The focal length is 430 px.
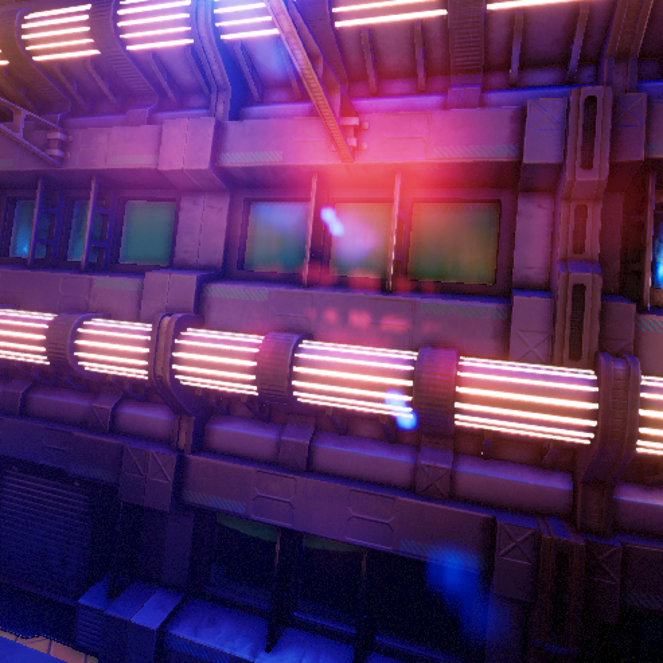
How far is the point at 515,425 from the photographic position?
4307mm

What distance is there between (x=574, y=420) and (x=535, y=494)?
133 centimetres

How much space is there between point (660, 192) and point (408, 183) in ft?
9.92

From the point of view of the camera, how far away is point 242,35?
564 cm

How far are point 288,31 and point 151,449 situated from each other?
5.41 metres

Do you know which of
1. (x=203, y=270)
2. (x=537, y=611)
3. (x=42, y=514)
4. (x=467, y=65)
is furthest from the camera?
(x=42, y=514)

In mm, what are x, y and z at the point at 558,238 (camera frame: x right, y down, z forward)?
(2485, -1018, 4470)

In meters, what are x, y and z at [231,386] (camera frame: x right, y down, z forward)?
(-1.22, 0.66, 5.50)

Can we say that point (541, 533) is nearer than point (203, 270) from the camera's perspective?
Yes

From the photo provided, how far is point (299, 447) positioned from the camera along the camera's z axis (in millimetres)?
5836

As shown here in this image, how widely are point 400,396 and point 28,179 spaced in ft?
24.7

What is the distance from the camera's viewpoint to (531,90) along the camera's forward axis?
4.96 meters

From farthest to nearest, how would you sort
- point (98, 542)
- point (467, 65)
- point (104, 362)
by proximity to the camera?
point (98, 542) → point (104, 362) → point (467, 65)

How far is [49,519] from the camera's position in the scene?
7.77 meters

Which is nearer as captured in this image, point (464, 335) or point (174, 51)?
point (464, 335)

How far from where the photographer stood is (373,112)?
5649mm

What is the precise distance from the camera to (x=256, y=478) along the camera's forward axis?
5824 mm

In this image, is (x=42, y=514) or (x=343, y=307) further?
(x=42, y=514)

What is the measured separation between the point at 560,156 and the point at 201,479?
19.7 feet

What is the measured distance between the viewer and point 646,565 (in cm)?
433

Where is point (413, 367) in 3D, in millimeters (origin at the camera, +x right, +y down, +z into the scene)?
(891, 377, 4598)

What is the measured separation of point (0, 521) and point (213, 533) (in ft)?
13.7

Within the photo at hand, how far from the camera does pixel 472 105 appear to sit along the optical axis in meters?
5.11
